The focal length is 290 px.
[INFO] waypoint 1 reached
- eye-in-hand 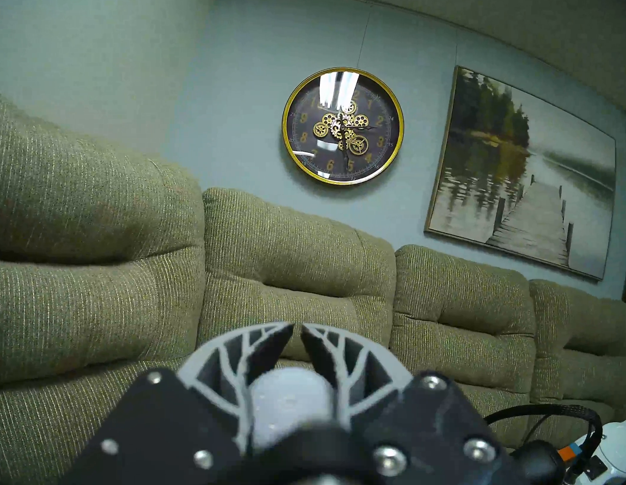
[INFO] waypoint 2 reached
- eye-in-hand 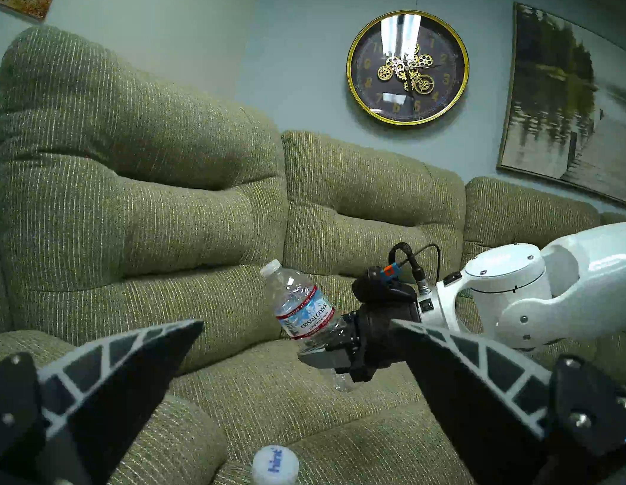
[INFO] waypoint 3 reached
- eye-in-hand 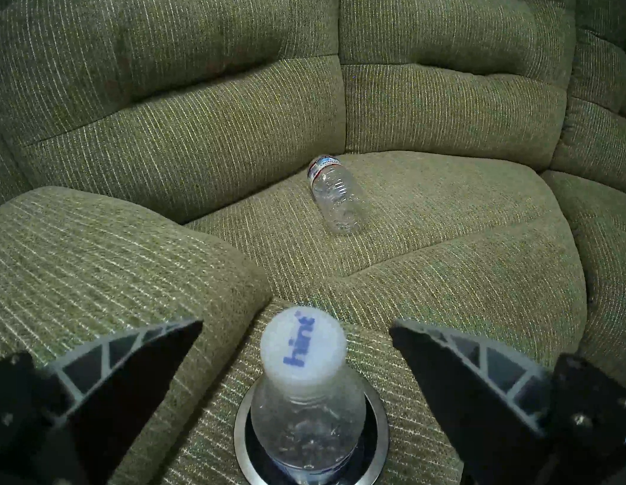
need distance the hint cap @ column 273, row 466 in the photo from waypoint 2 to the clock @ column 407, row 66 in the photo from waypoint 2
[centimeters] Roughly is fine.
165 cm
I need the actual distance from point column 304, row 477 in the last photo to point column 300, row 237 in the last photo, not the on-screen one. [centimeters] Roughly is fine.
30 cm
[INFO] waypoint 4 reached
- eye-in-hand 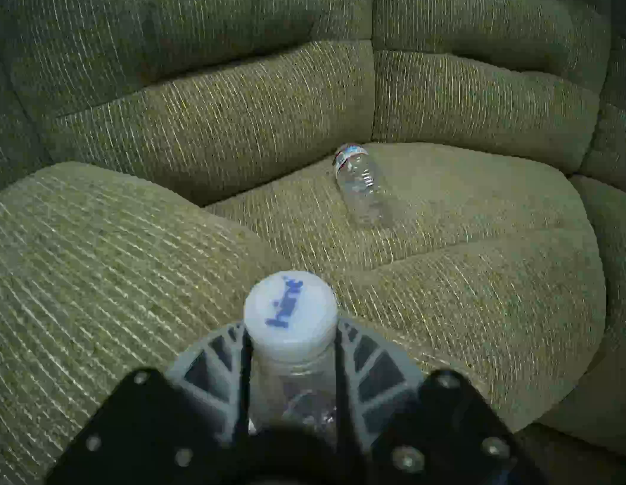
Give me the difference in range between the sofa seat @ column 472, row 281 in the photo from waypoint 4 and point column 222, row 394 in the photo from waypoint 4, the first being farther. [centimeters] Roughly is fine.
28 cm
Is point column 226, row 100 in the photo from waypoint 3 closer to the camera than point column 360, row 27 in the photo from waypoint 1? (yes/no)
Yes
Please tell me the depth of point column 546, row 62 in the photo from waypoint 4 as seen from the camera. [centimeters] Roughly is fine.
57 cm
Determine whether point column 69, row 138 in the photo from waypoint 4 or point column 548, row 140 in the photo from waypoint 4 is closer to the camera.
Point column 69, row 138 in the photo from waypoint 4
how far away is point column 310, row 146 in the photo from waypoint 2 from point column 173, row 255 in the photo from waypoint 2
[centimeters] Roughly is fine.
56 cm
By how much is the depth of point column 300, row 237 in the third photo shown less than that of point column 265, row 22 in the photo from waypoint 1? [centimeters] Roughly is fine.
103 cm
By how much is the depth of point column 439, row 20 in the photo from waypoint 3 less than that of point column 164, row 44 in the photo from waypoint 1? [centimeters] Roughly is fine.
61 cm
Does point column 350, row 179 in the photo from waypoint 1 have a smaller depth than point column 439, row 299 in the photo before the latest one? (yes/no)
No
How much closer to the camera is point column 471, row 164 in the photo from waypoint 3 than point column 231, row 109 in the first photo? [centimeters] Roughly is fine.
78 cm
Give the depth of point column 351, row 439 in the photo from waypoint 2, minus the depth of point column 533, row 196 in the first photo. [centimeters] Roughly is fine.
-100 cm
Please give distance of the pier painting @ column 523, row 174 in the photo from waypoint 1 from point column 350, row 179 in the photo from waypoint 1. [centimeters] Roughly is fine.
93 cm
